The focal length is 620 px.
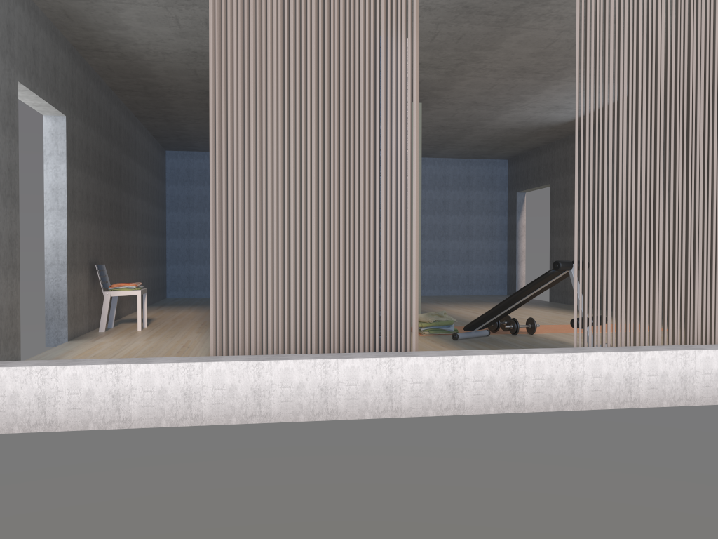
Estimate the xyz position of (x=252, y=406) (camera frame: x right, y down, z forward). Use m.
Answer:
(-0.53, 0.68, 3.08)

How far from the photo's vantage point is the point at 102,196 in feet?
22.9

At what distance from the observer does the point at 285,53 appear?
3.27 m

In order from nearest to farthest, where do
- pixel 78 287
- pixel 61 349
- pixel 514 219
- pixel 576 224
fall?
pixel 576 224 < pixel 61 349 < pixel 78 287 < pixel 514 219

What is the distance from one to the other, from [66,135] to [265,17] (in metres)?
3.24

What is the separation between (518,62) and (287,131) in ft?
12.8

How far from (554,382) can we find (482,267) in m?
9.48

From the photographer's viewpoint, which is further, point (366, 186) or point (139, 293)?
point (139, 293)

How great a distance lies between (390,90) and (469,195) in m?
9.46

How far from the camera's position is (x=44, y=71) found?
16.7 feet

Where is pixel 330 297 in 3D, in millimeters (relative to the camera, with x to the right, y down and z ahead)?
(-154, 150, 3376)

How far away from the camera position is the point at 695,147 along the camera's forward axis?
145 inches

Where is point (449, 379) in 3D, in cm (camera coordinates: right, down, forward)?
(47, 57, 323)

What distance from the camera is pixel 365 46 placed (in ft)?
11.1

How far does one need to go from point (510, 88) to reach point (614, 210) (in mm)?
4155

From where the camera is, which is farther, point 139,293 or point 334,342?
point 139,293

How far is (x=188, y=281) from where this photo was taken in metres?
11.8

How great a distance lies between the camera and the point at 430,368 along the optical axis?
127 inches

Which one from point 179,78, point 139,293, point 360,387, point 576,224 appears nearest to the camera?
point 360,387

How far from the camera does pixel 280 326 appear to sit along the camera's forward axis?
3298mm

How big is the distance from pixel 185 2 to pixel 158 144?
6350mm

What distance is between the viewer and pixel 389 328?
3.40 metres
